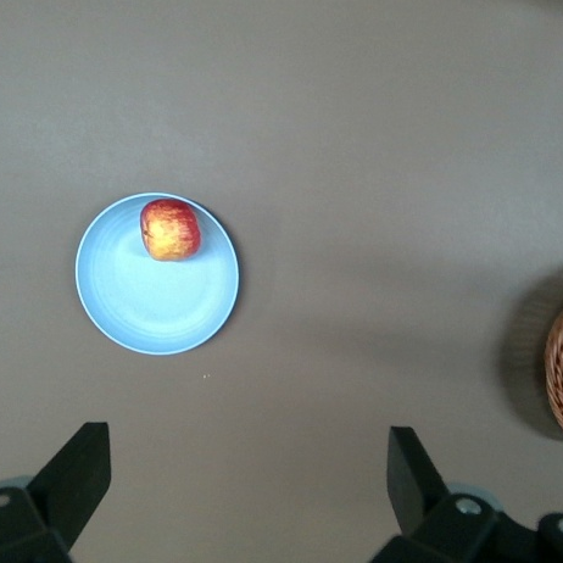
Input: In inches, what is the displacement from the camera's optical center to the apple? Use the axes x right, y up, z forward.
Output: [-4.8, 2.4, 20.6]
